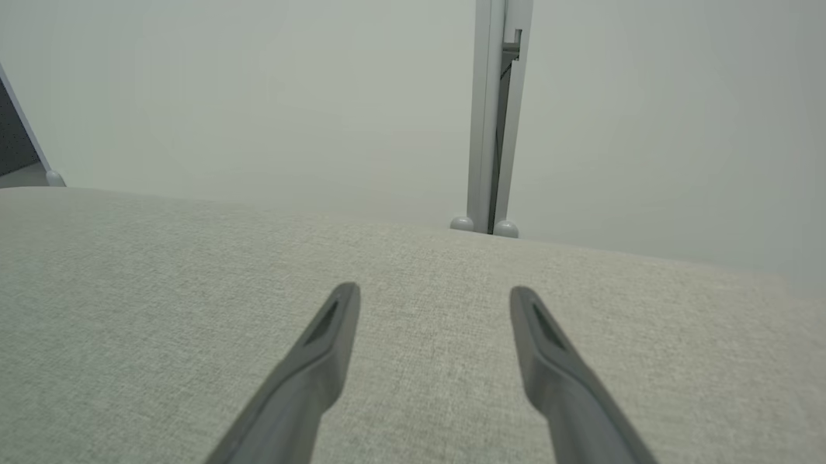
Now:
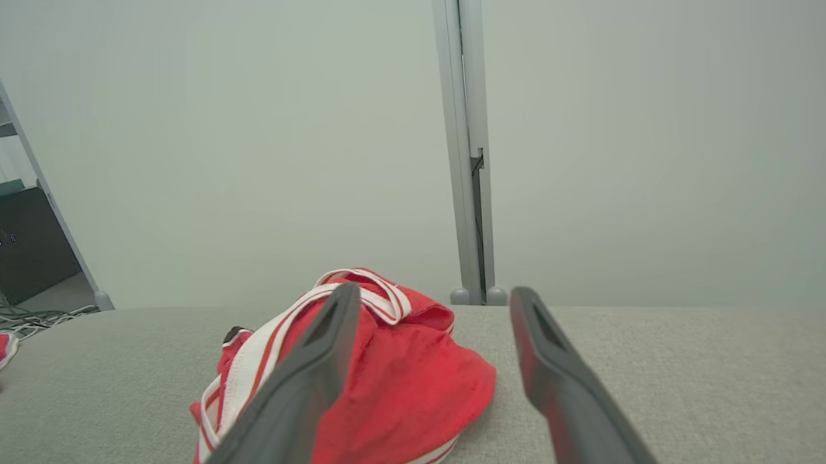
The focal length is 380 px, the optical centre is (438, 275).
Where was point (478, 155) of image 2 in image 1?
[514, 40]
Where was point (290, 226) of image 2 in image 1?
[267, 114]
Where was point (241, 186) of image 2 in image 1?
[208, 53]
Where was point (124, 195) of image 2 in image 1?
[73, 53]
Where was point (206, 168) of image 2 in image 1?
[167, 25]
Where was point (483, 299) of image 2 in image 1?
[489, 230]
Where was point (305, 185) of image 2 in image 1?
[287, 59]
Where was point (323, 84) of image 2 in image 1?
out of view
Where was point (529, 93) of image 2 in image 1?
out of view
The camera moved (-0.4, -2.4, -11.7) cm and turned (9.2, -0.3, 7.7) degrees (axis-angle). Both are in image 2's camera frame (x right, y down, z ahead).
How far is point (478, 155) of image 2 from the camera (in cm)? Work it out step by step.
Same point in image 1: (514, 40)
Lens distortion: small
Without the rotation = (514, 40) rotated by (-9.2, 0.3, -7.7) degrees = (484, 110)
Parallax in y = 110 - 155 = -45 px
Pixels from centre = 110 - 275 = -165 px
Depth = (focal length * move down - pixels from centre * move ahead) / parallax = (380 * (-2.4) - (-165) * (-11.7)) / (-45) = (-912 - 1930.5) / (-45) = -2842.5 / (-45) = 63.2 cm
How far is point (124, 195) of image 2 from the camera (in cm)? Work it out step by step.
Same point in image 1: (73, 53)
Lens distortion: too large to triangulate
Estimated depth ~ 81.4 cm
